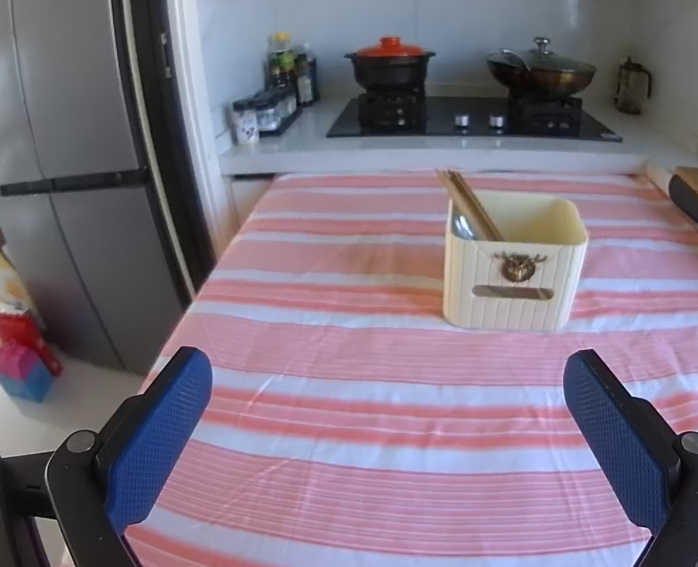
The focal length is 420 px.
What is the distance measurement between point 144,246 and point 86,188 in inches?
9.49

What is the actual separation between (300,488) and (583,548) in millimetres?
252

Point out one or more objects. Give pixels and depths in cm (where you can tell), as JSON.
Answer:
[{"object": "red-lidded pot", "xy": [389, 59], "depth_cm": 96.1}, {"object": "metal utensil", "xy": [462, 227]}, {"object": "wok", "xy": [540, 69], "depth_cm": 85.4}, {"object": "stove", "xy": [470, 117], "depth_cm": 102.8}, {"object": "cream utensil holder", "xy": [513, 261], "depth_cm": 42.6}, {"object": "fridge", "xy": [47, 86], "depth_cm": 82.4}]

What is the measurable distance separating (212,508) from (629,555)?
14.29 inches

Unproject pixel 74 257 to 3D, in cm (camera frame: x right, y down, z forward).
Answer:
(-89.0, -5.4, 115.8)

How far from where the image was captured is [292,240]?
699 millimetres

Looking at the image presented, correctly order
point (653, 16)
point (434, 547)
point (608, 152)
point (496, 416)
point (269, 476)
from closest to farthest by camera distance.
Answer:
1. point (434, 547)
2. point (269, 476)
3. point (496, 416)
4. point (608, 152)
5. point (653, 16)

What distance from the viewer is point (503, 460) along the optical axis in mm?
351

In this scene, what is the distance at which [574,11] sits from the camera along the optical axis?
1.042 m

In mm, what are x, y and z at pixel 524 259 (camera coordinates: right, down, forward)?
(187, -22, 422)

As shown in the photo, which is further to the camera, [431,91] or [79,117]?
[431,91]

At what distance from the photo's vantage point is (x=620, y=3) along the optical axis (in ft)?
3.207

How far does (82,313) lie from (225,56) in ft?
3.369

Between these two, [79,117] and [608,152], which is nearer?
[608,152]

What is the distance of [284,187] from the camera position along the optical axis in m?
0.879

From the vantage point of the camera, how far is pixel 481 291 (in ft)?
1.522

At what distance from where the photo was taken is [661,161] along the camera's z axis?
2.433ft

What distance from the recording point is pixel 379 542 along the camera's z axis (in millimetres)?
302
